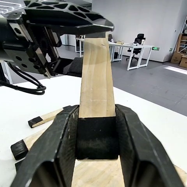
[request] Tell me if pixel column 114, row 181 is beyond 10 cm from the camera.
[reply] Yes
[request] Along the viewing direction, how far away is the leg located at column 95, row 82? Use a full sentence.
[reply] Looking through the camera, the leg located at column 95, row 82 is about 11.7 cm away.
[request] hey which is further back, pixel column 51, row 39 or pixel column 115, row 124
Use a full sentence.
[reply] Of pixel column 51, row 39 and pixel column 115, row 124, the one sitting further away is pixel column 51, row 39.
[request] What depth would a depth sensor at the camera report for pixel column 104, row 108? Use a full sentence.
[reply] Judging by eye, pixel column 104, row 108 is 9.7 cm from the camera.
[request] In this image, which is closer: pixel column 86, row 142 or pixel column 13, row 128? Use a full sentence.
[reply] Depth-wise, of pixel column 86, row 142 and pixel column 13, row 128, the nearer is pixel column 86, row 142.
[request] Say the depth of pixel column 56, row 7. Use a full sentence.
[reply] Along the camera's viewing axis, pixel column 56, row 7 is 12.5 cm out.
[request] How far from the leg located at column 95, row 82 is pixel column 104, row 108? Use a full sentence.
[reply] The estimated distance from the leg located at column 95, row 82 to pixel column 104, row 108 is 3.1 cm.
